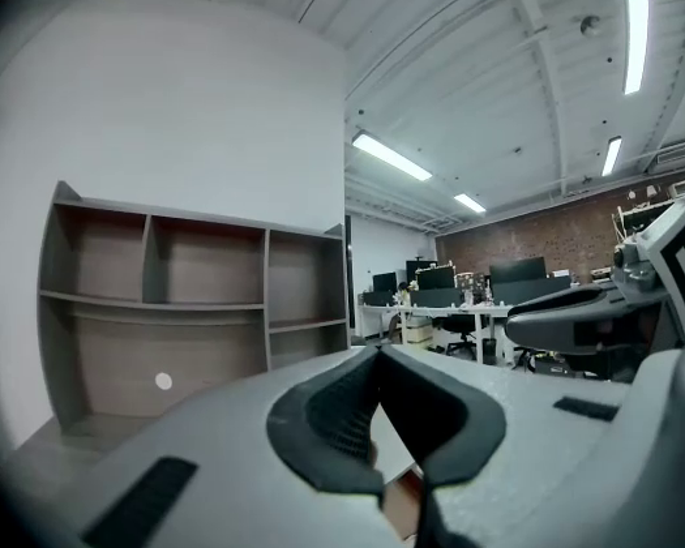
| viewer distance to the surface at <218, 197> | 59 centimetres. |
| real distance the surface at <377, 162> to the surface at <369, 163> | 13 centimetres. |
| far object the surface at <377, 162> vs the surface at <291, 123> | The surface at <377, 162>. |
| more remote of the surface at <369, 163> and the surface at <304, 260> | The surface at <369, 163>. |
